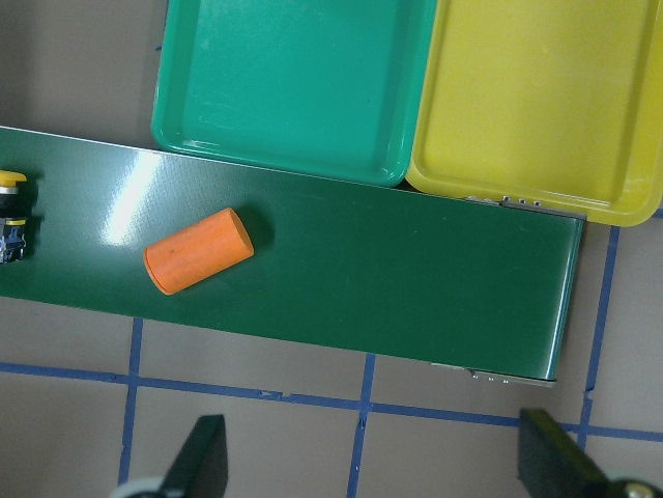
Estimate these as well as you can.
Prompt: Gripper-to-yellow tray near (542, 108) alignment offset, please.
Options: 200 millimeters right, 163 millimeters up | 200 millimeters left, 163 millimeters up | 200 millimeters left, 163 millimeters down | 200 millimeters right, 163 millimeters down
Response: 200 millimeters right, 163 millimeters up

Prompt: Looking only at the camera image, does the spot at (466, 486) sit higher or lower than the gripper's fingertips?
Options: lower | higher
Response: lower

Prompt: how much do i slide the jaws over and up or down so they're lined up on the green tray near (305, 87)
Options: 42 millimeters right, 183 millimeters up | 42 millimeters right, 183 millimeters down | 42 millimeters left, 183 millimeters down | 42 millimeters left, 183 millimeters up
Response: 42 millimeters left, 183 millimeters up

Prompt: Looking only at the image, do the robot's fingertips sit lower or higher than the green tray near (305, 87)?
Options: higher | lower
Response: lower

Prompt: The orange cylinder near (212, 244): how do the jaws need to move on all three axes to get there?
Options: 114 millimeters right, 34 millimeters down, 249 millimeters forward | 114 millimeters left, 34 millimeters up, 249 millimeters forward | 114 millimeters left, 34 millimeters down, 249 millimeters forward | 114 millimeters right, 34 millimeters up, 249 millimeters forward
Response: 114 millimeters left, 34 millimeters up, 249 millimeters forward

